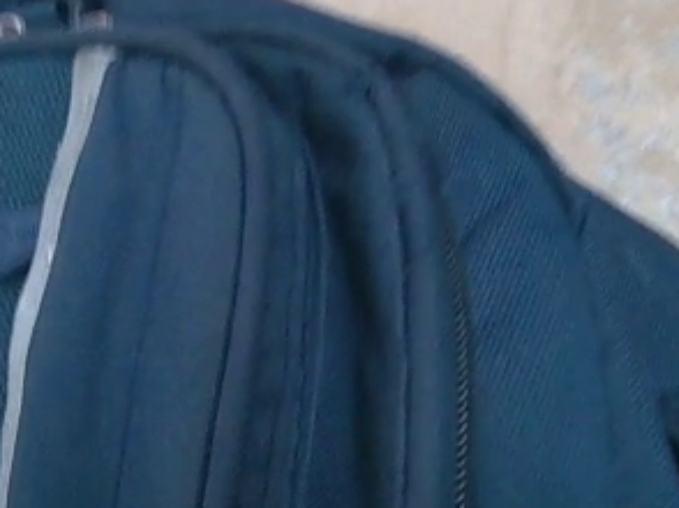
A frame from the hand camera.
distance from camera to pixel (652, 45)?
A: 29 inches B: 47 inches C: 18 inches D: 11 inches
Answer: D: 11 inches
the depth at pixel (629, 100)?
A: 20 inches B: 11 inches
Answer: B: 11 inches
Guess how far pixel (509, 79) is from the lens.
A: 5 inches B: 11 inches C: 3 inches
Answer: B: 11 inches
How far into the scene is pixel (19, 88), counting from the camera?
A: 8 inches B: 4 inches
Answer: A: 8 inches
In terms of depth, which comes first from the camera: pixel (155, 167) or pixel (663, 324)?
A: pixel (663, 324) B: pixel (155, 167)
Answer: B: pixel (155, 167)
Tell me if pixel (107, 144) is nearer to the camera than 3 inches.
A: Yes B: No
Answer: B: No
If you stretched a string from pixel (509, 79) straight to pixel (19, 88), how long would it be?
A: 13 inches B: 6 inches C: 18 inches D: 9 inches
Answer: B: 6 inches
